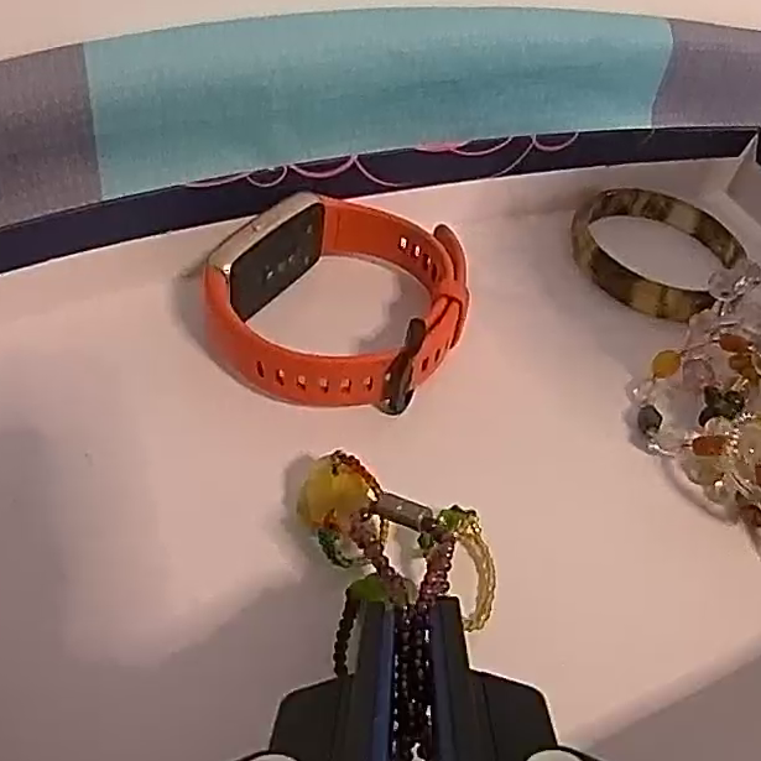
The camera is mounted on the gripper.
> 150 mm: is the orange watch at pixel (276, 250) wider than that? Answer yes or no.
no
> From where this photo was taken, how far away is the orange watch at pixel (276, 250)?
approximately 19.5 cm
